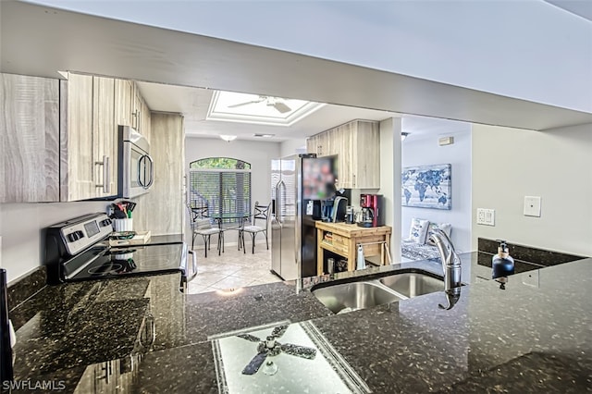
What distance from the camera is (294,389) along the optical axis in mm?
593

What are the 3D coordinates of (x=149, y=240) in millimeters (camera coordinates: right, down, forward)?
(-1384, 406, 2713)

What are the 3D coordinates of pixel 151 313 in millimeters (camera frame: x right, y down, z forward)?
(-577, 467, 1146)

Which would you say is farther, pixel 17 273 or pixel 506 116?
pixel 506 116

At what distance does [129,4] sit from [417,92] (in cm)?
90

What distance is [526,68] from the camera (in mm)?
1104

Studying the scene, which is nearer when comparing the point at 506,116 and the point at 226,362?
the point at 226,362

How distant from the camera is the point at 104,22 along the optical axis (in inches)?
22.7

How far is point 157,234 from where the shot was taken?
3.23m

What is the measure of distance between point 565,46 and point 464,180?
4.17 metres

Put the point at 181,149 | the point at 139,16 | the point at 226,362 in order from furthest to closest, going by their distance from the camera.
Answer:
the point at 181,149, the point at 226,362, the point at 139,16

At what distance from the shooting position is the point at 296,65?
80cm

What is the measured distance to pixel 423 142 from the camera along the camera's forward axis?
5844 millimetres

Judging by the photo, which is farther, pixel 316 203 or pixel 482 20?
pixel 316 203

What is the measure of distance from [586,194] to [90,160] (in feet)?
8.39

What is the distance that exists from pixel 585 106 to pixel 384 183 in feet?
8.00

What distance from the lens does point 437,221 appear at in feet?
18.1

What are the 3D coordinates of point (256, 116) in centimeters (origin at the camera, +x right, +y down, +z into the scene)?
(-53, -109, 390)

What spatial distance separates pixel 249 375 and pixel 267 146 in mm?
6434

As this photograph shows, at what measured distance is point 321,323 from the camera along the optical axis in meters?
0.88

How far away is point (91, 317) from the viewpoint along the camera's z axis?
3.59ft

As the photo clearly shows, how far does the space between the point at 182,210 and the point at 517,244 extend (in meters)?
3.21

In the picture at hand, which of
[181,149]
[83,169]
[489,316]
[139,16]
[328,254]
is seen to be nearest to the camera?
[139,16]
